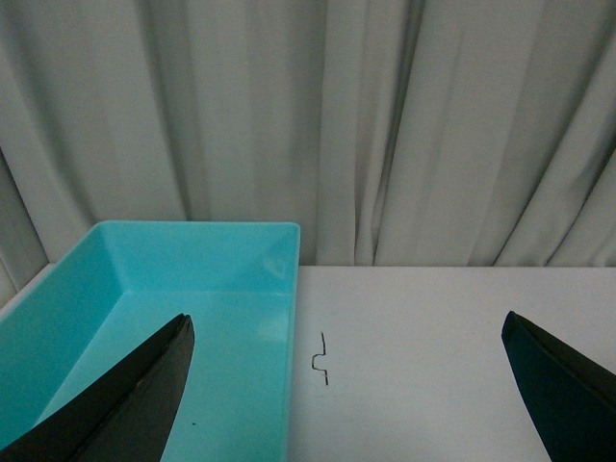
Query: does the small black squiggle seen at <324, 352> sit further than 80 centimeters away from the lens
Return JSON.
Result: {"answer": false}
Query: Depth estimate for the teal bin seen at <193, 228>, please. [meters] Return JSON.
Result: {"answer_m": 0.452}
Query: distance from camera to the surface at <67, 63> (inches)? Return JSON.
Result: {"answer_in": 16.2}
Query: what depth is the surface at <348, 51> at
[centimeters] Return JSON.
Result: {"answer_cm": 38.1}
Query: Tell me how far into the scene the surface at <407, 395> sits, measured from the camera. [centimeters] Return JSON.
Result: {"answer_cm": 38.3}
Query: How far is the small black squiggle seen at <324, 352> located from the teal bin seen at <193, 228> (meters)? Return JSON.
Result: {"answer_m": 0.208}
